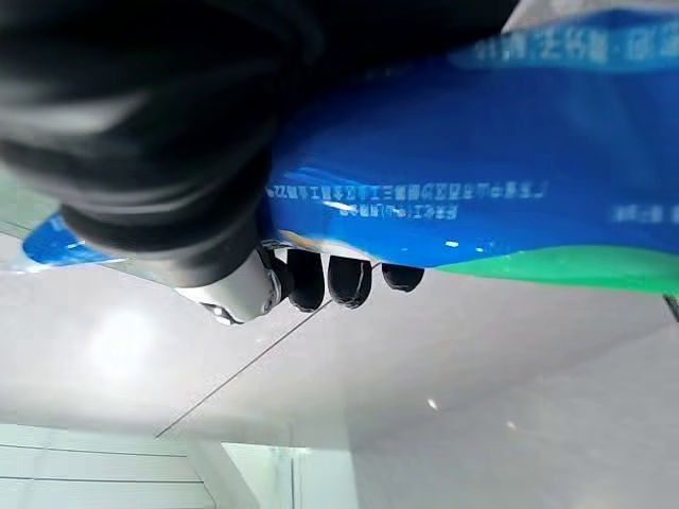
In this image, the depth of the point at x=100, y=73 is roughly 1.8 inches.
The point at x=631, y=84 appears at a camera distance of 1.9 inches.
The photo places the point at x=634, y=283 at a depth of 2.7 inches.
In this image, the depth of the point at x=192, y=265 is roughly 2.8 inches.
